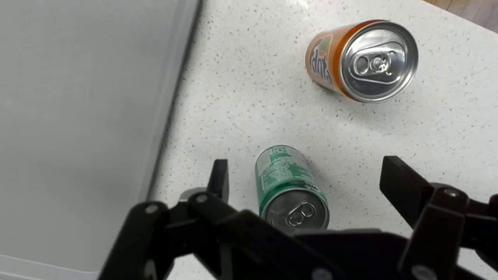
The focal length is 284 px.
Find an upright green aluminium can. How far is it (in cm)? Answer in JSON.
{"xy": [287, 175], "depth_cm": 23.4}
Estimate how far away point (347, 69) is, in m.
0.19
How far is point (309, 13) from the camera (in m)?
0.28
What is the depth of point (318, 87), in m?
0.30
